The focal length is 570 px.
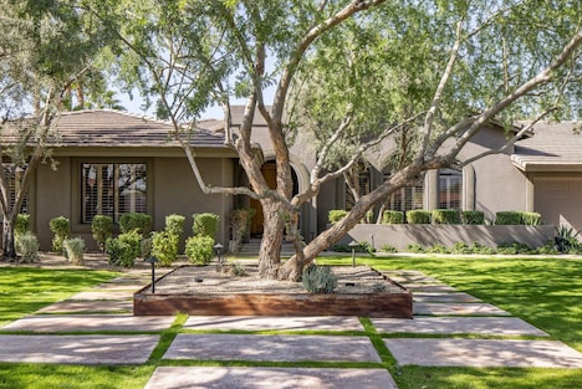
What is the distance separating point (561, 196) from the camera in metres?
20.9

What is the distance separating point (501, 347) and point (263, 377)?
305 centimetres

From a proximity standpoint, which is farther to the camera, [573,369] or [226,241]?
[226,241]

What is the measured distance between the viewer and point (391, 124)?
1646cm

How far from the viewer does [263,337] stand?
7137mm

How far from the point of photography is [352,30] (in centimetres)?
982

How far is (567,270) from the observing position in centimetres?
1415

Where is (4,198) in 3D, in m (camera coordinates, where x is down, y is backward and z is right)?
(0.09, -14.52, -7.29)

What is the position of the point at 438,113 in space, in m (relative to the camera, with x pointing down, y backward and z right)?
(-1.93, -13.57, 3.51)

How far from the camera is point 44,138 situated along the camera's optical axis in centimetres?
1395

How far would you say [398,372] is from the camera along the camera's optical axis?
19.3 ft

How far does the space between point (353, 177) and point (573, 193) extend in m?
8.46

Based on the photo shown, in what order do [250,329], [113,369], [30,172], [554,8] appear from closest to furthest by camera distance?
[113,369], [250,329], [554,8], [30,172]

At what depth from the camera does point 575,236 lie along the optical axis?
763 inches

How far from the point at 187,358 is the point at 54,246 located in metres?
11.3

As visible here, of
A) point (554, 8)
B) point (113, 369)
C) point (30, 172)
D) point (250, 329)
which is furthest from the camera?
point (30, 172)

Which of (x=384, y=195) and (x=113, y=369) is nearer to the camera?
(x=113, y=369)

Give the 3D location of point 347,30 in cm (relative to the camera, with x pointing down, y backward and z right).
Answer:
(-302, -1040, 104)

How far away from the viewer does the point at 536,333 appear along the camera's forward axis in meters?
7.57

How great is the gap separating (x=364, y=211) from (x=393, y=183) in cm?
68

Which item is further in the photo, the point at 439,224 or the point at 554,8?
the point at 439,224

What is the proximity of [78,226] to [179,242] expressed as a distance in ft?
10.1

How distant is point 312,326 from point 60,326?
337cm
